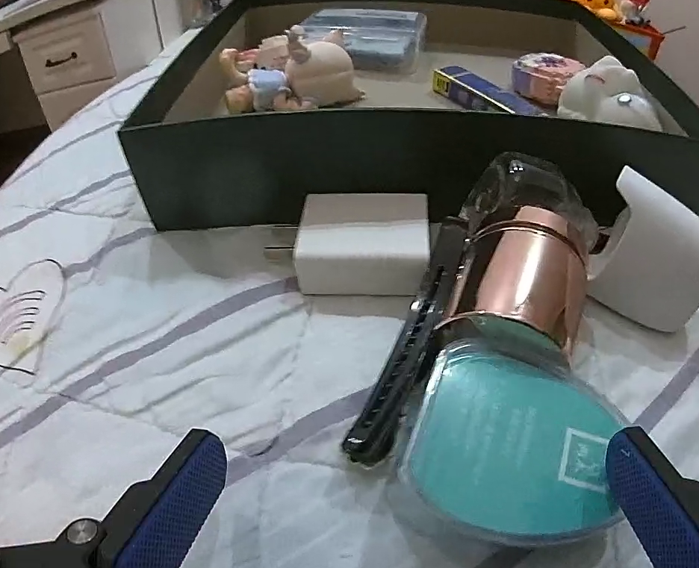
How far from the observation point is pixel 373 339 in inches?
6.35

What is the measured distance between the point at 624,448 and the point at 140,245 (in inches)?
8.02

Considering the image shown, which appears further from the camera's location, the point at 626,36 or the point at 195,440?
the point at 626,36

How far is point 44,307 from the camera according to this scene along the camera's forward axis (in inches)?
6.96

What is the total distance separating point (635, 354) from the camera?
14.9 cm

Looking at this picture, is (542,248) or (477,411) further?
(542,248)

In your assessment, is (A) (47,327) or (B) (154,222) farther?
(B) (154,222)

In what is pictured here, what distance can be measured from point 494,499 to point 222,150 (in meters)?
0.155

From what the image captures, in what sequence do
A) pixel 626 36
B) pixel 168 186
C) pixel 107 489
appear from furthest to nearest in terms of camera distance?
1. pixel 626 36
2. pixel 168 186
3. pixel 107 489

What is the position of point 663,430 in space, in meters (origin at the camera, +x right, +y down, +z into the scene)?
(0.108, 0.051, 0.127)

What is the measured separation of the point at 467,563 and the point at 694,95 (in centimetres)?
179.3

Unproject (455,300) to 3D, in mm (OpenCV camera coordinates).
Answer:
(32, 5, 139)

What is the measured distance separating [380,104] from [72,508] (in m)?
0.261

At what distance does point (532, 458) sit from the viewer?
0.103 m

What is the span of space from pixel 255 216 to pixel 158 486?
136 mm

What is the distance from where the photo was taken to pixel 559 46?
1.074 feet

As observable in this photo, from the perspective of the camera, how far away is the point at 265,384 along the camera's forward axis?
0.495 feet

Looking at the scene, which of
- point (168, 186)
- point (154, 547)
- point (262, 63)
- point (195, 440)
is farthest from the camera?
point (262, 63)

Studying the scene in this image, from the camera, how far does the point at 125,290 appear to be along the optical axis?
0.593ft

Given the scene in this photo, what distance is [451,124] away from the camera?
162 millimetres

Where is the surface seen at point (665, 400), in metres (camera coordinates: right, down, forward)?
(0.113, 0.042, 0.134)

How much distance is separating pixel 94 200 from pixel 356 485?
0.665 ft

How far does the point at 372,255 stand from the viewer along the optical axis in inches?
6.46
